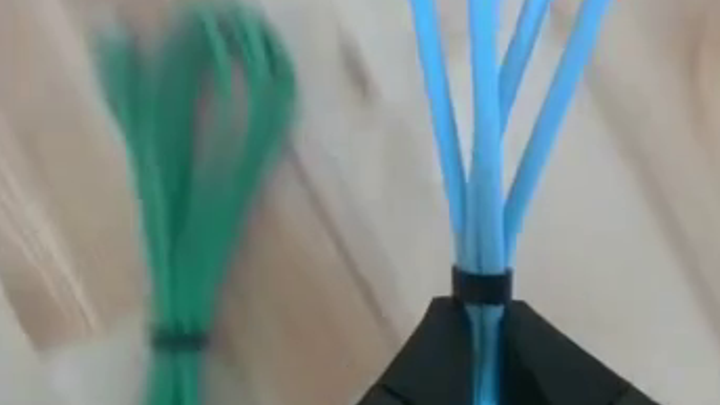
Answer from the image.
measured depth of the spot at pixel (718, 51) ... 0.18 meters.
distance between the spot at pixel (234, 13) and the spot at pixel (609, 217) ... 0.11 meters.
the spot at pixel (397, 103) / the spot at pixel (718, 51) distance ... 0.09 meters.
